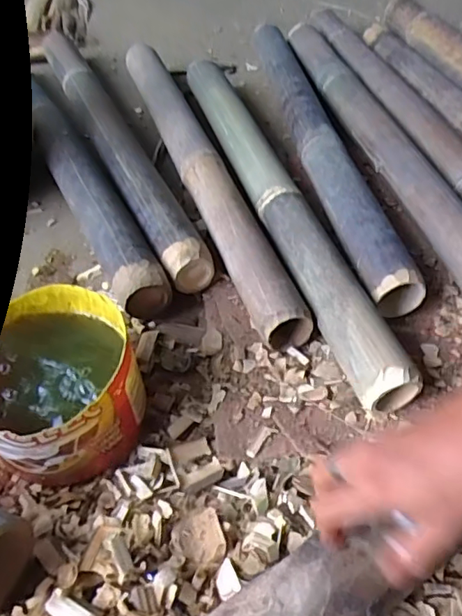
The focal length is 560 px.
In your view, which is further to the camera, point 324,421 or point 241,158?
point 241,158

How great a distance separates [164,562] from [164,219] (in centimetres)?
36.0

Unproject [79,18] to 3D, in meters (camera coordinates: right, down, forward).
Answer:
(-0.309, -0.593, 1.149)

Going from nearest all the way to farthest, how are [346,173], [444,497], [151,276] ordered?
[444,497] → [151,276] → [346,173]

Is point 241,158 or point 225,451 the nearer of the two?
point 225,451

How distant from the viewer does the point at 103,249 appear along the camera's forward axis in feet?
2.02

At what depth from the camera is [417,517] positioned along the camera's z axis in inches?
12.22

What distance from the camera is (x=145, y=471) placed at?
0.49 m

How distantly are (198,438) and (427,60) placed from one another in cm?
68.3

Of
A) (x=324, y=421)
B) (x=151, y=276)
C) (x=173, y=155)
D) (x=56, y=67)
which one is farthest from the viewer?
(x=56, y=67)

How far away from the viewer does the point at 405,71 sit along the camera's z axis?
85.0cm

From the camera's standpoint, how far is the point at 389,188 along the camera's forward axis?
703mm

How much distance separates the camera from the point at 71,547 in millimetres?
449

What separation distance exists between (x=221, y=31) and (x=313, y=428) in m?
0.90

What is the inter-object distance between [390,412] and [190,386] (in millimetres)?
195

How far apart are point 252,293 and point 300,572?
0.27 metres

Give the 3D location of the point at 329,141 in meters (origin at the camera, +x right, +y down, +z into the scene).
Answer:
(0.128, -0.215, 0.715)

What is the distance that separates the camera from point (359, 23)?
3.701 ft

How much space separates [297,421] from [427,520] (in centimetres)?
20.9

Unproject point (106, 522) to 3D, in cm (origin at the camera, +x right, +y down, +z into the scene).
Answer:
(-10.0, 17.1, 44.8)

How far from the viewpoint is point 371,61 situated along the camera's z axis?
2.868 ft

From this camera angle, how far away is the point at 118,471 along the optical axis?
1.602 ft

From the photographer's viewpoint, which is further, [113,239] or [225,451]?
[113,239]
